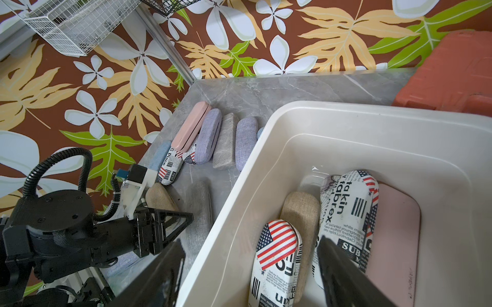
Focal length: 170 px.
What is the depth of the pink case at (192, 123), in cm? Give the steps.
Real size ~ 15.9 cm
Edges: (177, 150), (206, 102)
Size in the image = sqrt((206 - 177)**2 + (150 - 102)**2) = 56 px
Depth = focal length * real size / size in the image = 170 * 15.9 / 56 = 48.3 cm
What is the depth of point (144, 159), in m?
0.656
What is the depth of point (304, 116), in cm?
24.5
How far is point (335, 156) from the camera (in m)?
0.276
